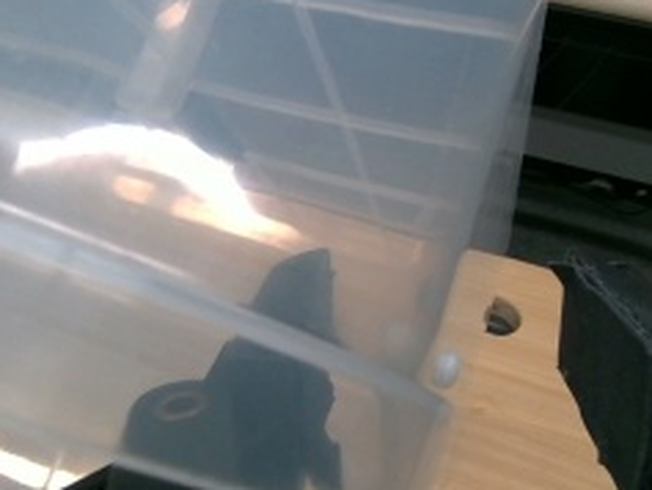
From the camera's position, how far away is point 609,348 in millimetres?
79

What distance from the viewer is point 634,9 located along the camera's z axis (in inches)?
40.55

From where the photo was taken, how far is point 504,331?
42.3cm

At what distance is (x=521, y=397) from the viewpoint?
0.370 meters

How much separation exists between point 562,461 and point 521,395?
52mm

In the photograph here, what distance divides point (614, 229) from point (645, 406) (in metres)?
1.966

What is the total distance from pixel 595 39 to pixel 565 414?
843mm

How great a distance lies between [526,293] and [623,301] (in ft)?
1.314

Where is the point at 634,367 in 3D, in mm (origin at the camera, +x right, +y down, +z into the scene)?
(39, 16, 72)

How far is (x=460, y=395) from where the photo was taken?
1.213 feet

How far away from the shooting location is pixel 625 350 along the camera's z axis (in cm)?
7.4

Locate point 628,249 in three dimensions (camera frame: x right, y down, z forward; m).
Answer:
(0.927, 0.012, 1.735)

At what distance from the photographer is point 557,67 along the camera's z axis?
70.31 inches

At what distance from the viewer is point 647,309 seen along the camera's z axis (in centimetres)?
7.7

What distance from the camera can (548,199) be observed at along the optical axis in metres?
1.962

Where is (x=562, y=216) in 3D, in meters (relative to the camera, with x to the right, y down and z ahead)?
(0.771, -0.094, 1.874)

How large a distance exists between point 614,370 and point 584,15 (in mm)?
1073
